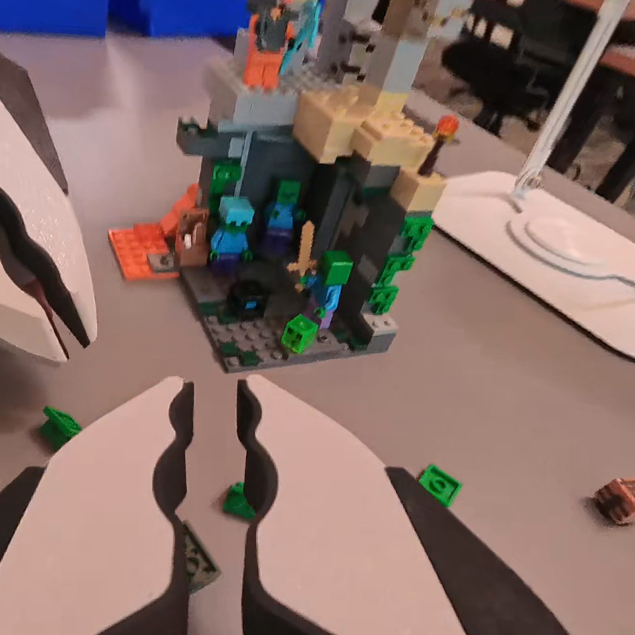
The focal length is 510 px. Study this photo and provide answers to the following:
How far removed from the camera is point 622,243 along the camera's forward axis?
1.640 feet

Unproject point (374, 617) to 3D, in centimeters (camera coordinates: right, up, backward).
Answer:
(0.7, -4.1, -6.5)

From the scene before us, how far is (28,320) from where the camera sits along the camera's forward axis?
0.163 meters

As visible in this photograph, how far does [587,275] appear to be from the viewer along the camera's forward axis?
430mm

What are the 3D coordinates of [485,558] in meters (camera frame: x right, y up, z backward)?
(0.024, -0.037, -0.078)

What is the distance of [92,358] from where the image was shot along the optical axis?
0.227 m

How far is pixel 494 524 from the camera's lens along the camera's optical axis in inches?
8.83

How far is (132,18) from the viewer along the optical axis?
0.646 meters

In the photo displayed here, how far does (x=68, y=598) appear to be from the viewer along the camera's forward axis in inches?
2.31

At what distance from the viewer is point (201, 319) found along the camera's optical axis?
273 mm

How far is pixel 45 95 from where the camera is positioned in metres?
0.445
